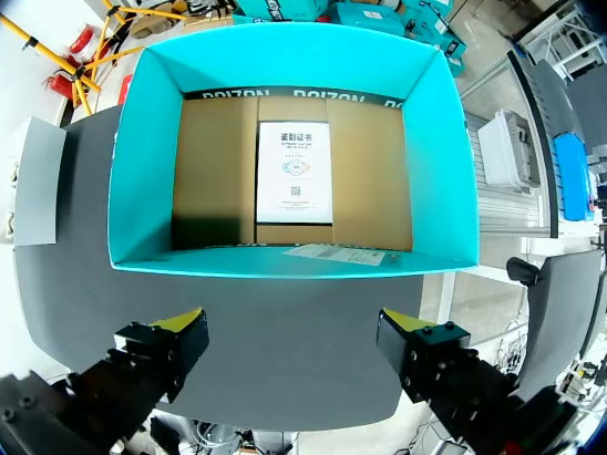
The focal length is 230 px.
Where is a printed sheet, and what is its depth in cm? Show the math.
Position in the image: (296, 171)
Edge pixels: (257, 173), (330, 173)
Size in pixels = 330 - 257 = 73 px
True size ~ 11.2 cm
Distance = focal length * true size / size in pixels = 230 * 11.2 / 73 = 35.3 cm
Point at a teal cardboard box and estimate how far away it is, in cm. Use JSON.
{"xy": [151, 168], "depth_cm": 26.8}
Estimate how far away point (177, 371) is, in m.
0.074
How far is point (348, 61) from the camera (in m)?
0.251
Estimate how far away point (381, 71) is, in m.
0.261
